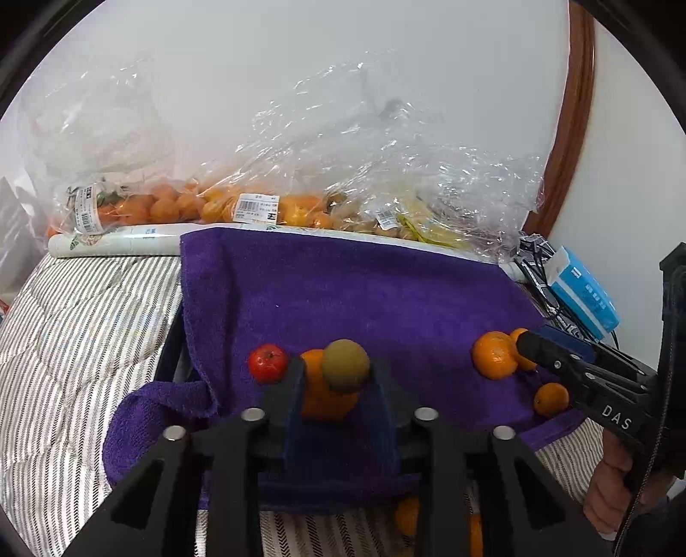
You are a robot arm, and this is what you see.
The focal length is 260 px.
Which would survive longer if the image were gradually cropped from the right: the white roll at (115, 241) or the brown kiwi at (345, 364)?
the white roll
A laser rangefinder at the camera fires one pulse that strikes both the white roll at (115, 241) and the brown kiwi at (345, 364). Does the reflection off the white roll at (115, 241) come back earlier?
no
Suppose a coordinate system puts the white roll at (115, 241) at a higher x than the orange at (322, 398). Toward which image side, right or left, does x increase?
left
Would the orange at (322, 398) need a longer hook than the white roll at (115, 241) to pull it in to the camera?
no
